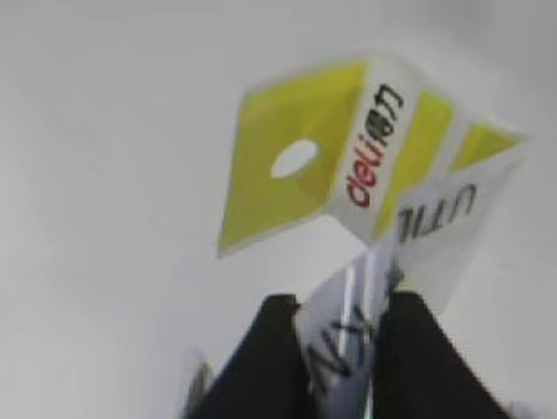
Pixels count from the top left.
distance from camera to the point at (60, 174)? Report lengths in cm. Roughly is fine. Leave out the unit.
25

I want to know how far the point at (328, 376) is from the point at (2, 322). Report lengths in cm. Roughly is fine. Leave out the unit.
17

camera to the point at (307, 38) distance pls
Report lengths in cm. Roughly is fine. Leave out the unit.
24

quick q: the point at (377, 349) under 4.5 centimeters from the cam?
no

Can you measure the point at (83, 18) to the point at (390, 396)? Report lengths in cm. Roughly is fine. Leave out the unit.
18

